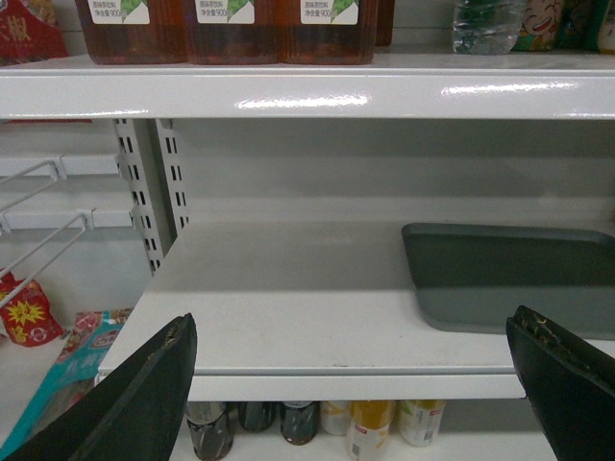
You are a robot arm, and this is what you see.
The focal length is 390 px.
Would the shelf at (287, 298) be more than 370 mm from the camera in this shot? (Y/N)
Y
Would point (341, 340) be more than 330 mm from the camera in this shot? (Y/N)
Y
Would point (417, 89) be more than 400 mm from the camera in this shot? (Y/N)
N
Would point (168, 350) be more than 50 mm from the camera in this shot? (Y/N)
Y
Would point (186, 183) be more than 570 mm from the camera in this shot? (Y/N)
Y
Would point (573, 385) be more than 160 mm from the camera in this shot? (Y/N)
N
